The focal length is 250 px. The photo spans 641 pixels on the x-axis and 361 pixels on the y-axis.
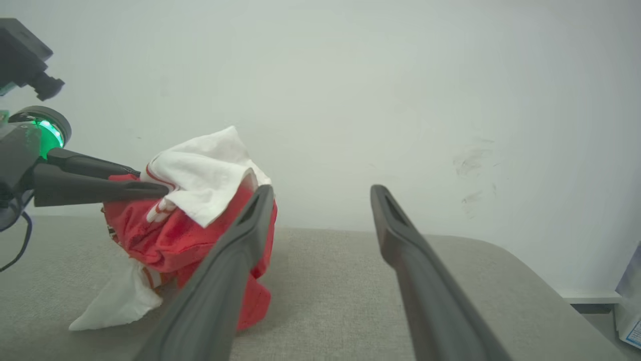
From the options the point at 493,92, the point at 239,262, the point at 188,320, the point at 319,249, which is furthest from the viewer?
the point at 493,92

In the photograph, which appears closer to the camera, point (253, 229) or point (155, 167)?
point (253, 229)

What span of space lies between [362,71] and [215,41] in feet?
1.103

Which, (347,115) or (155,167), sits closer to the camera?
(155,167)

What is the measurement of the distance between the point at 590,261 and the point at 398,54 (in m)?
0.780

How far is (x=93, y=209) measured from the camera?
0.667 metres

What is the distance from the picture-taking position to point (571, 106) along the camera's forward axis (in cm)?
52.5

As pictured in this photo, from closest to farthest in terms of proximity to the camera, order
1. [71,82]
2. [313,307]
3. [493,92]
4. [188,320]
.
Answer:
[188,320] < [313,307] < [493,92] < [71,82]

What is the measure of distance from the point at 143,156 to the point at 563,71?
1.021 metres

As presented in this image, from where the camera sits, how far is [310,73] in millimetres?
547

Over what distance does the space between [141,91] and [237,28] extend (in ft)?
0.924

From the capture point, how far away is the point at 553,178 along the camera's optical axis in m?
0.575

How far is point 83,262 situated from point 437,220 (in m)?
0.722

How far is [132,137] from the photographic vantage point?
619mm

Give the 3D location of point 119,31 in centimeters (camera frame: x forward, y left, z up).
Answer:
(54.4, 46.6, 34.0)

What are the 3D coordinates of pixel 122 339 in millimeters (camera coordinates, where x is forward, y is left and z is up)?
(241, 205, -168)

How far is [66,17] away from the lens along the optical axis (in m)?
0.538

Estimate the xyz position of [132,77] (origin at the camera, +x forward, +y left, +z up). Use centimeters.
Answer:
(57.4, 45.1, 24.1)

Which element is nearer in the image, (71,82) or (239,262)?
(239,262)

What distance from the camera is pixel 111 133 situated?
61.9 centimetres

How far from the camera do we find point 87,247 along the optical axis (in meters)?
0.392

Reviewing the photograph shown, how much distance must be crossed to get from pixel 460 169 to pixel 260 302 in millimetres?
546

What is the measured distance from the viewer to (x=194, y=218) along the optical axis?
17.5cm
